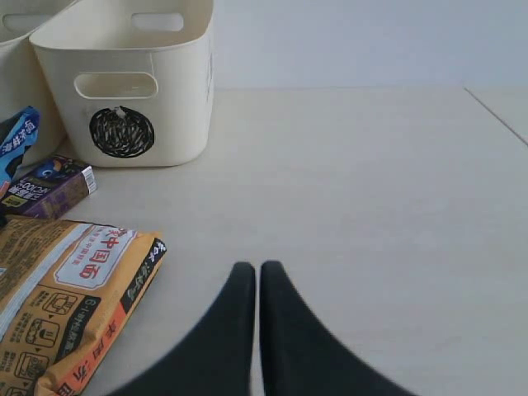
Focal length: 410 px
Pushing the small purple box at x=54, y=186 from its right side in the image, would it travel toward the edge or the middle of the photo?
the edge
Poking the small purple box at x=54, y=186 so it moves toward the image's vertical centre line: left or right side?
left
